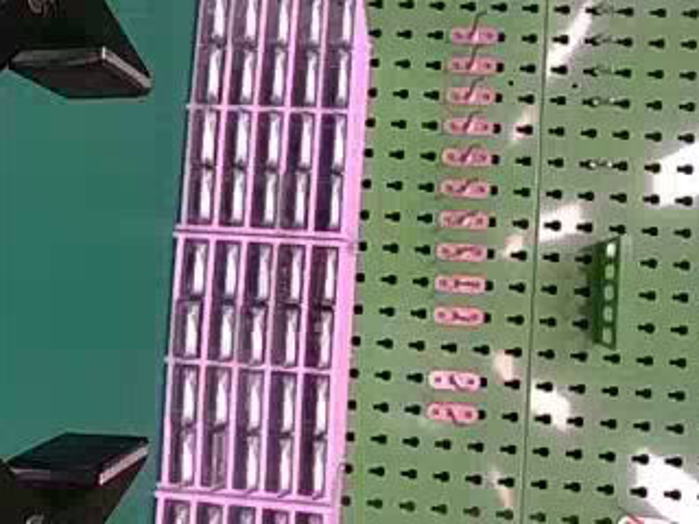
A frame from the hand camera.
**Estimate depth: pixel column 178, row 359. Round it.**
61 cm

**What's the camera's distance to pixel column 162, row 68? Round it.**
57 cm

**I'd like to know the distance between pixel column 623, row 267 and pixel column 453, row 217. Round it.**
25 cm

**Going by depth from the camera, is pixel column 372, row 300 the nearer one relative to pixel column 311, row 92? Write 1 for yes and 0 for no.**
0

